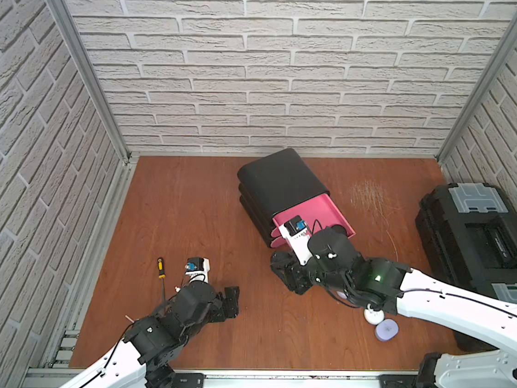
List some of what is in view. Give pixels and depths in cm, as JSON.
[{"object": "black drawer cabinet", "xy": [272, 186], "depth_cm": 96.2}]
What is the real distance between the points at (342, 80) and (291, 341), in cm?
76.5
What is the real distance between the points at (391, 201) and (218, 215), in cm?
57.2
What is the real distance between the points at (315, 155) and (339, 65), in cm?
36.3
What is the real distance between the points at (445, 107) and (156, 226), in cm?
102.0
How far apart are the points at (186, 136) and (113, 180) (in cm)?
30.8
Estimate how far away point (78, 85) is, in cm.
97.8
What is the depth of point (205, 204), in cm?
109.1
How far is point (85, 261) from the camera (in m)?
1.012
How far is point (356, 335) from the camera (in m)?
0.841
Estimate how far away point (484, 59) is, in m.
0.973
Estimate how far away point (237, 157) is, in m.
1.248
